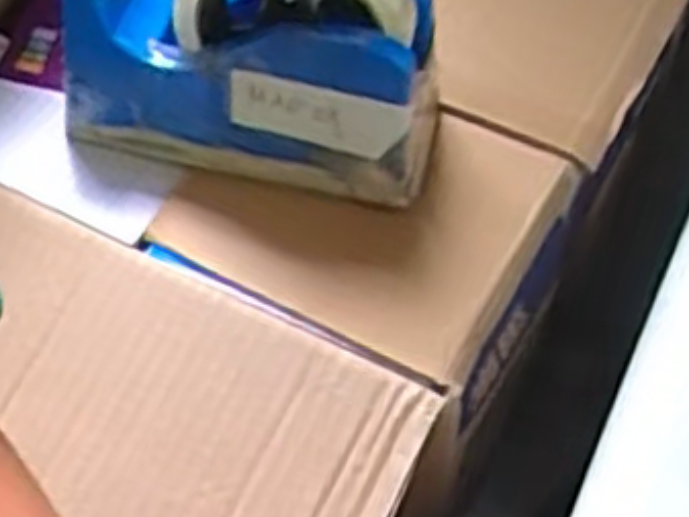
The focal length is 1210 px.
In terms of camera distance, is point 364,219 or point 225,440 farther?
point 364,219

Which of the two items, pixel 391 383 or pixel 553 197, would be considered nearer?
pixel 391 383

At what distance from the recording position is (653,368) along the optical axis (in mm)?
360

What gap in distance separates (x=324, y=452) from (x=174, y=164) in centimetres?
15.4

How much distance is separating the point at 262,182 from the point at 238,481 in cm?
13.8

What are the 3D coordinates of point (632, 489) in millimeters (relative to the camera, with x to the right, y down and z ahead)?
(75, 61, 336)

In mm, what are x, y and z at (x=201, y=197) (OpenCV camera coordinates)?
(-64, -28, 542)

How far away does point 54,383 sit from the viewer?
49.1 centimetres

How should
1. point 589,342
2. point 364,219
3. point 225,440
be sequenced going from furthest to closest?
point 589,342 > point 364,219 > point 225,440

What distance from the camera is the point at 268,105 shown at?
509 mm

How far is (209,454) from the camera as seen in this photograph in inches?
18.81

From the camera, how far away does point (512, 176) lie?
0.548m

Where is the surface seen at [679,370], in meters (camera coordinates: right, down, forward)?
(0.093, 0.031, 0.356)

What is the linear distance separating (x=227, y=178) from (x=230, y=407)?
11.1cm

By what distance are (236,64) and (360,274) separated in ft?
0.338

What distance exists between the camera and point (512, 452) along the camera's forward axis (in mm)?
746

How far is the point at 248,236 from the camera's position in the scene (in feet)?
1.733

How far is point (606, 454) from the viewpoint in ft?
1.122

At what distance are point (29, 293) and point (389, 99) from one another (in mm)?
173

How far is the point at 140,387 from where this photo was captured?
491mm

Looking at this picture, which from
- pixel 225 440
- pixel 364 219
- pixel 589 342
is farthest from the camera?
pixel 589 342

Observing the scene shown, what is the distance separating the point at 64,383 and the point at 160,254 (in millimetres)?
69

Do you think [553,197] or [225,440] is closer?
[225,440]
